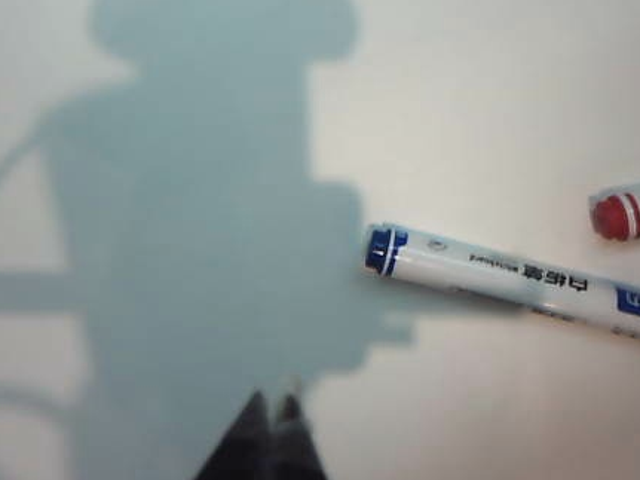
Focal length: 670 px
Does the blue-capped marker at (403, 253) sit on the left-hand side of the gripper in this picture? Write 1 for yes and 0 for no.

0

How far in the gripper's pointing direction does the blue-capped marker lie beyond the fingertips in centimeters? Answer in a sentence.

The approach-axis offset between the TCP and the blue-capped marker is 10.7 cm.

